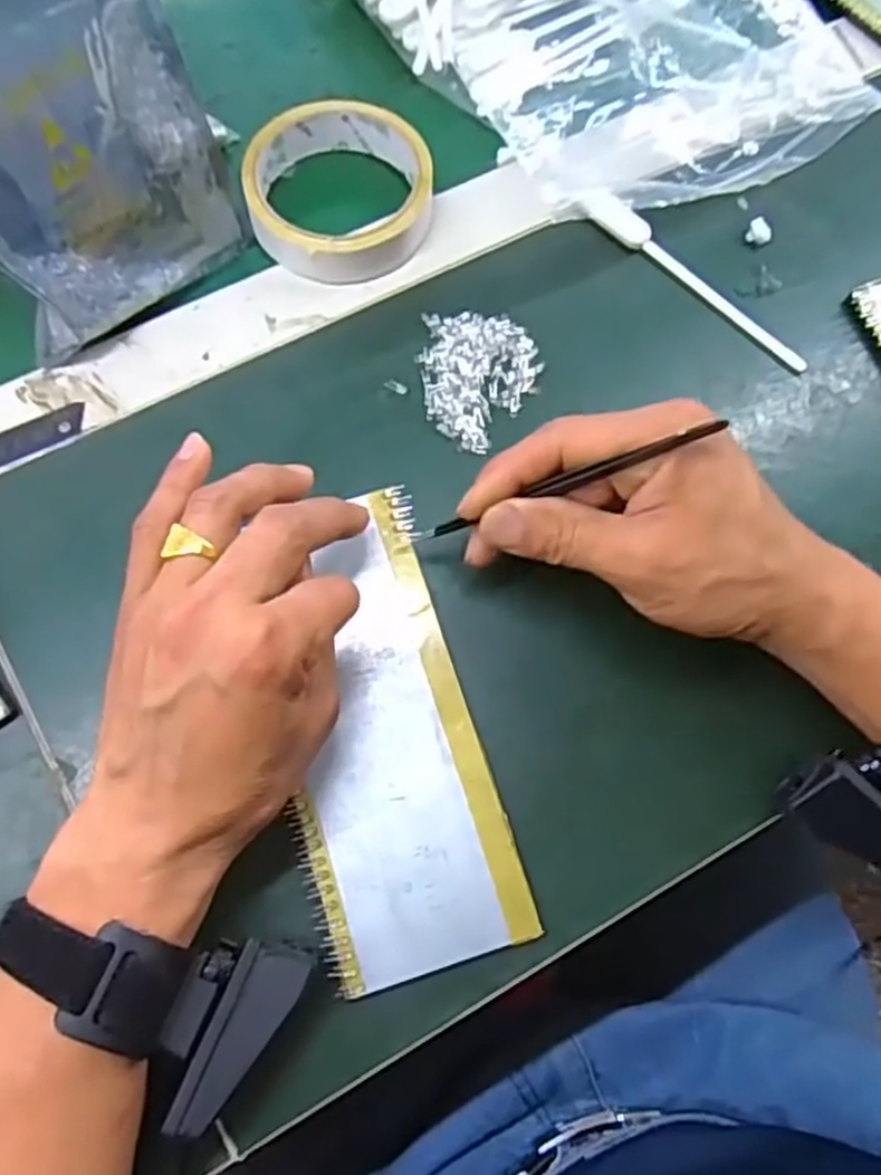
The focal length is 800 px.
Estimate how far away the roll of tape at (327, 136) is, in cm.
39.1
